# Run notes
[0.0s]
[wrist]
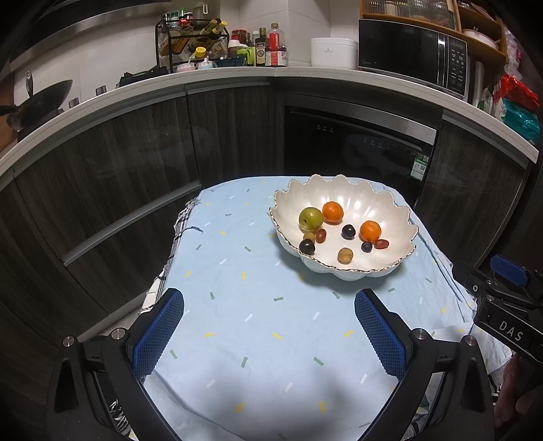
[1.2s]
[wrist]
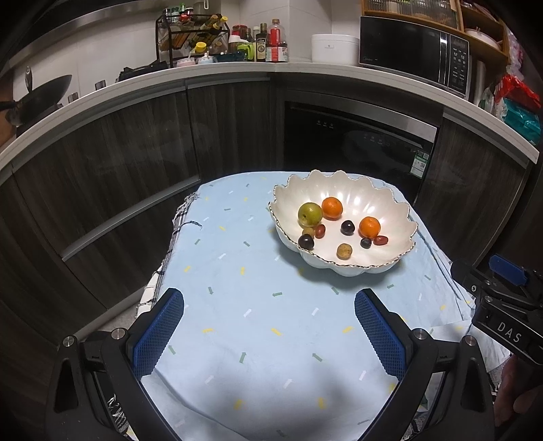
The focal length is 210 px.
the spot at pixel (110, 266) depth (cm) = 57
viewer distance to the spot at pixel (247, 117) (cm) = 71
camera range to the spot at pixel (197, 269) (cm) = 33
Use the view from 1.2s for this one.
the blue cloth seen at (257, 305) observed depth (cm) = 29
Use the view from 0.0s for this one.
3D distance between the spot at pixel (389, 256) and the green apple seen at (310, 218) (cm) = 17
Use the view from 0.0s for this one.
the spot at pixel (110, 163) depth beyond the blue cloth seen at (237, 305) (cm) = 15
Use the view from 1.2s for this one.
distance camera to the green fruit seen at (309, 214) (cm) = 38
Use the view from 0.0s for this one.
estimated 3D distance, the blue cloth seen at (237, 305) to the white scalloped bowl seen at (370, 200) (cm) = 36
